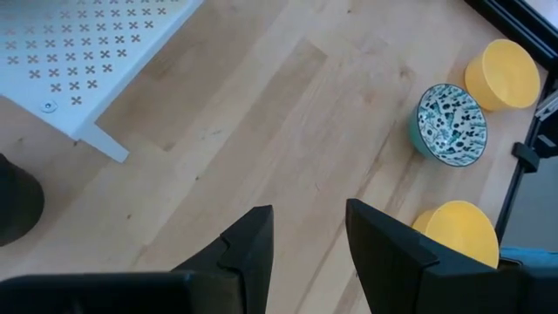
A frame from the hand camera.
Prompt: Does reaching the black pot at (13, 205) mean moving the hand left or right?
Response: left

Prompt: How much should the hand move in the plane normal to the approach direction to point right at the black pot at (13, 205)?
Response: left 22.8 centimeters; down 5.7 centimeters

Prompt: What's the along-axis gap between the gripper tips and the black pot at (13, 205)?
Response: roughly 10.4 centimeters

